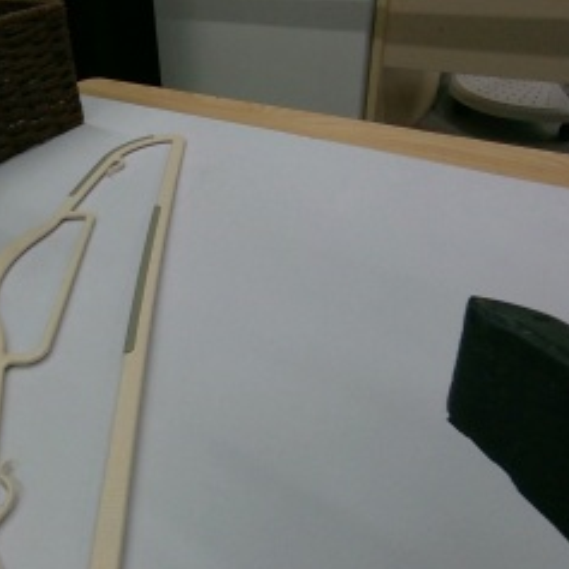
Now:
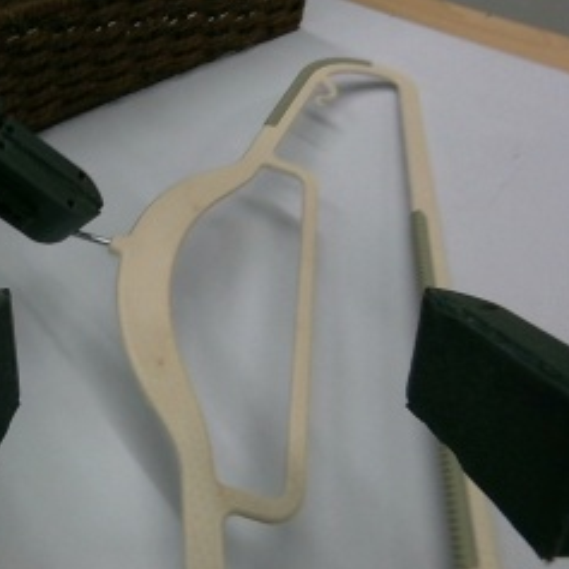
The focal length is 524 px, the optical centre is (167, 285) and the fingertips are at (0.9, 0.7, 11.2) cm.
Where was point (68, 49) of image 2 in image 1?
out of view
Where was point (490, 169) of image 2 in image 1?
[191, 184]
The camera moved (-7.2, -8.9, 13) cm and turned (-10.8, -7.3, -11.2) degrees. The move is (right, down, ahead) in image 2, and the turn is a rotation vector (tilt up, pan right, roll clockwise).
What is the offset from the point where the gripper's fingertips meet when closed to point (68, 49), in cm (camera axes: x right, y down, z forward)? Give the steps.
Match in image 1: out of view, so can't triangulate
Estimated depth ≈ 28.6 cm
Right of the camera = (x − centre x) × depth / focal length = (68 − 167) × 28.6 / 524 = -5.4 cm
Down from the camera = (y − centre y) × depth / focal length = (49 − 285) × 28.6 / 524 = -12.9 cm
From the fingertips = (right, down, depth) − fingertips = (-5.4, -12.9, 28.6) − (0.9, 0.7, 11.2) = (-6.3, -13.6, 17.4) cm
Between the fingers? no
